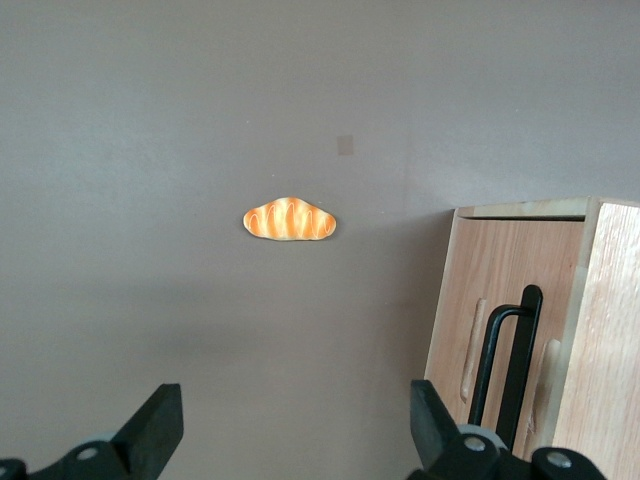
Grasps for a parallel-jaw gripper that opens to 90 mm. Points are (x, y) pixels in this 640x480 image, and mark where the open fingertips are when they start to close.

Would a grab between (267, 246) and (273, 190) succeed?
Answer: Yes

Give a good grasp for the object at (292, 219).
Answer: [[291, 192], [291, 245]]

